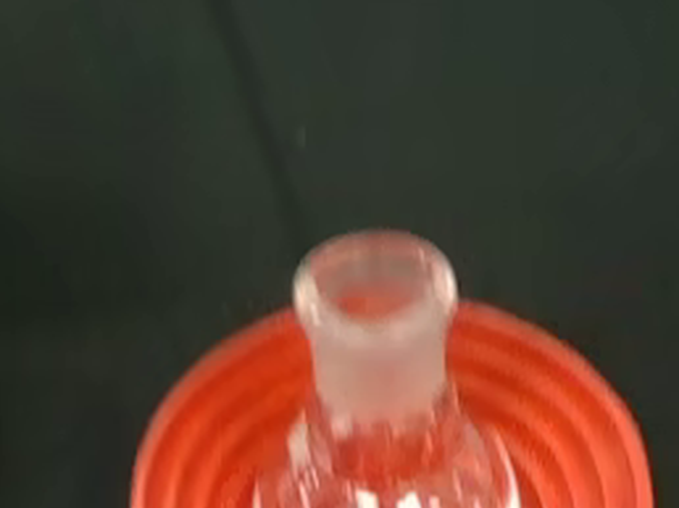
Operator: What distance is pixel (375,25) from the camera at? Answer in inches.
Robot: 18.3 inches
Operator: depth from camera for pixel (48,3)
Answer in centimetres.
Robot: 48.0 centimetres
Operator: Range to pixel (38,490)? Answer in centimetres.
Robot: 35.6 centimetres
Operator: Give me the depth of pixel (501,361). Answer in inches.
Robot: 12.5 inches
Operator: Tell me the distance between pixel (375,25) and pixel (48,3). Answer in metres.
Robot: 0.098 metres
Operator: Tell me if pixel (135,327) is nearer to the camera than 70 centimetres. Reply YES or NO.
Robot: YES
